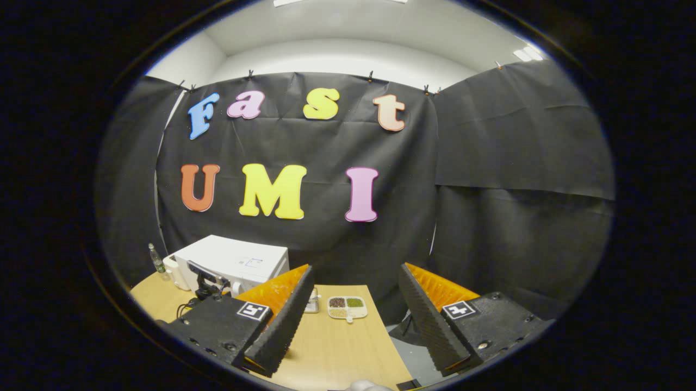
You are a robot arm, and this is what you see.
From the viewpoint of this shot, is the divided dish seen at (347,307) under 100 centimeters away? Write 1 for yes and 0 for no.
1

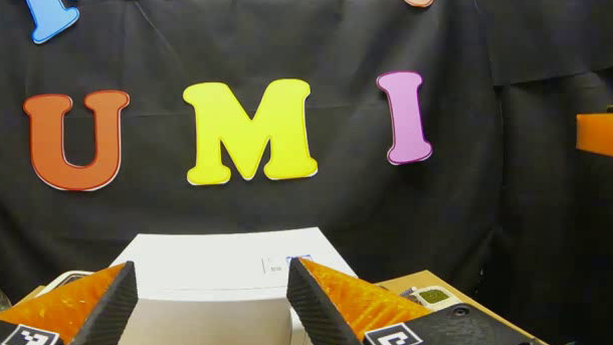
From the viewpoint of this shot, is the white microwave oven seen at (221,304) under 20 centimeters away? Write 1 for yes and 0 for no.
0

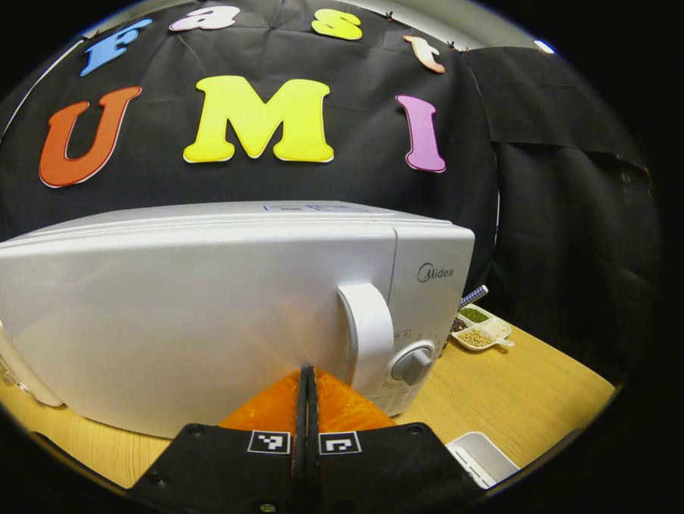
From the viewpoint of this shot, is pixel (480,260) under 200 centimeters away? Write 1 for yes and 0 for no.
1

